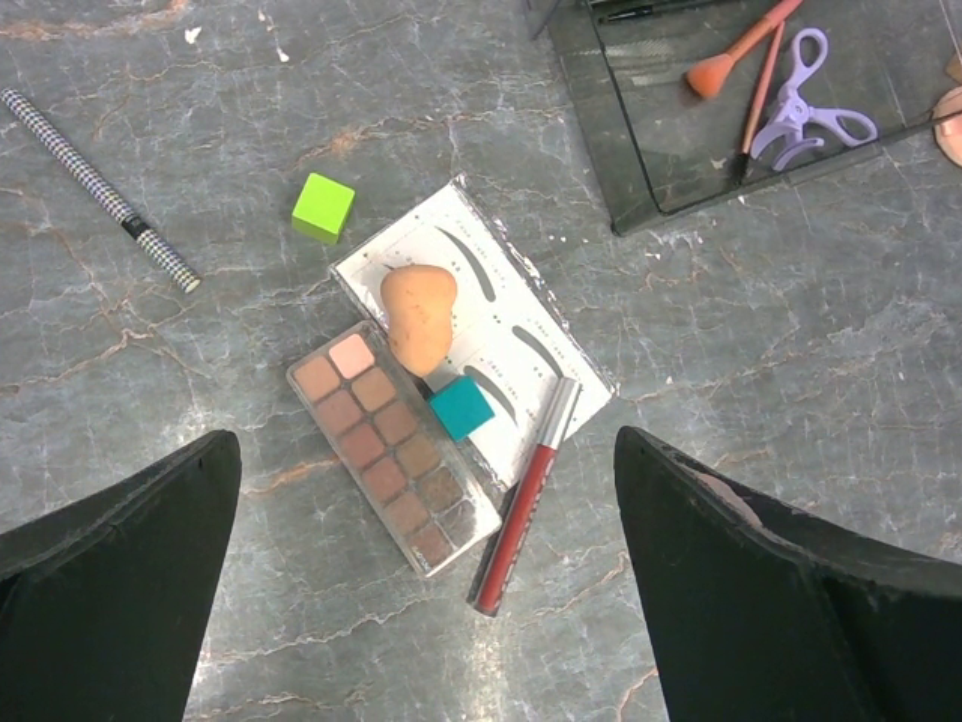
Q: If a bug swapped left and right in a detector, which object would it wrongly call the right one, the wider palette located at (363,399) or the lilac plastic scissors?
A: The wider palette
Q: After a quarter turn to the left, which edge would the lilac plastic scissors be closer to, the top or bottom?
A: Top
